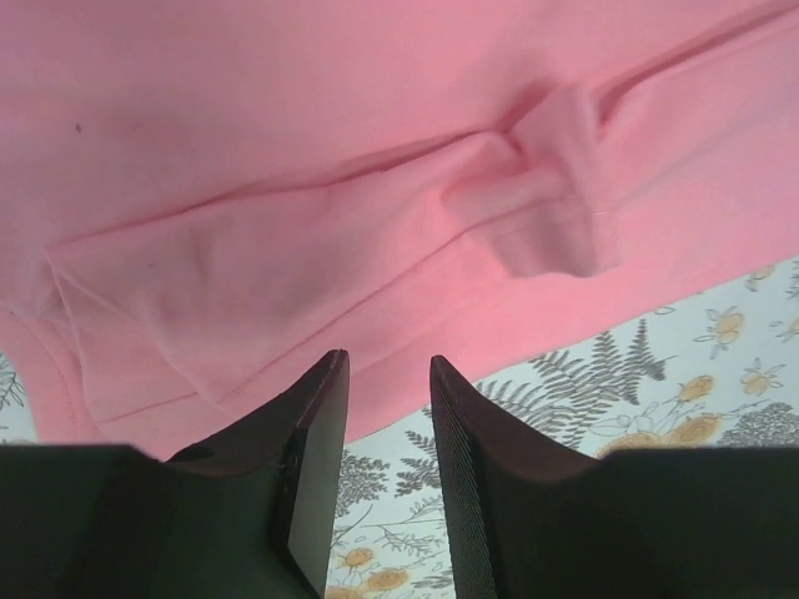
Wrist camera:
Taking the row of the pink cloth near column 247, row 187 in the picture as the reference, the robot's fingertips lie below it.
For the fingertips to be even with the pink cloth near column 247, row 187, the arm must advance 1.7 in.
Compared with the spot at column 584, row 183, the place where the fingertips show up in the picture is lower.
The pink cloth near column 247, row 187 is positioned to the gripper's left.
